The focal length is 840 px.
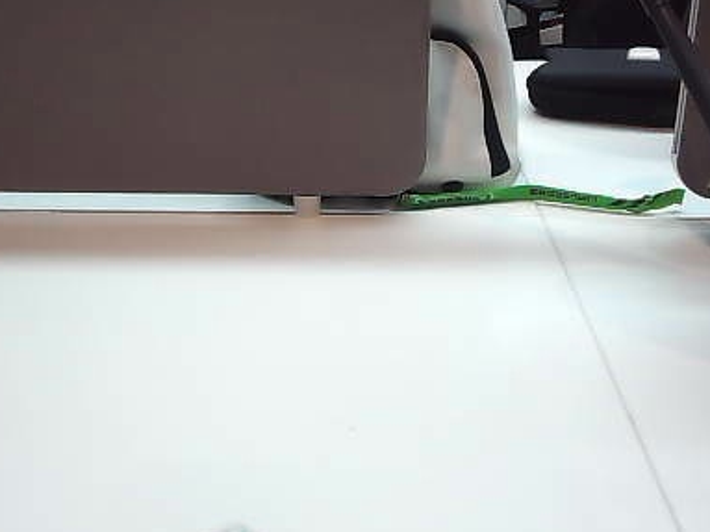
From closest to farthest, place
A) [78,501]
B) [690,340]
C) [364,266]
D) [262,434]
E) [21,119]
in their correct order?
[78,501]
[262,434]
[690,340]
[364,266]
[21,119]

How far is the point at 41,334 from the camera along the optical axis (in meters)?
0.534

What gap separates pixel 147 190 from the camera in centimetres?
71.6

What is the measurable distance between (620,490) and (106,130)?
490 mm

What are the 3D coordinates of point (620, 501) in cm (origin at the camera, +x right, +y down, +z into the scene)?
(11.9, 10.5, 39.4)

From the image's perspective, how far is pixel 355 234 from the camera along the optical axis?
687 millimetres

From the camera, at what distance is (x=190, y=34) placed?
65.6cm

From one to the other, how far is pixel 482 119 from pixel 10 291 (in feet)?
1.402

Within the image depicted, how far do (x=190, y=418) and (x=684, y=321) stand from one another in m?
0.318

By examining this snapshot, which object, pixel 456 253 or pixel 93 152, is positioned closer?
pixel 456 253

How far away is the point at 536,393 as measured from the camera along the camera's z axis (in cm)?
47.5

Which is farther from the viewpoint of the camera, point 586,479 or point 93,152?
point 93,152

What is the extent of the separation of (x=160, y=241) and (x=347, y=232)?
15.3cm

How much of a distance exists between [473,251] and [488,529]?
307 mm

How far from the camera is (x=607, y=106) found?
1.018 meters

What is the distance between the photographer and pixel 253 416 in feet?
1.482

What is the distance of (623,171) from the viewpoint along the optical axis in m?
0.842

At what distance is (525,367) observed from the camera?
50.0cm

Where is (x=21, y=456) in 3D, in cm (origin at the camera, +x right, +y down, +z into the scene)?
(-16.6, 9.5, 41.9)

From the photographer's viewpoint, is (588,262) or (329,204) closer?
(588,262)

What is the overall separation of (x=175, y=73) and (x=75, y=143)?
4.33 inches

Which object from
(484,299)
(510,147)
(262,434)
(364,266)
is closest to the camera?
(262,434)

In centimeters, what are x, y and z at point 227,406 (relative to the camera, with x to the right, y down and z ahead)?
(-7.0, 7.6, 46.1)
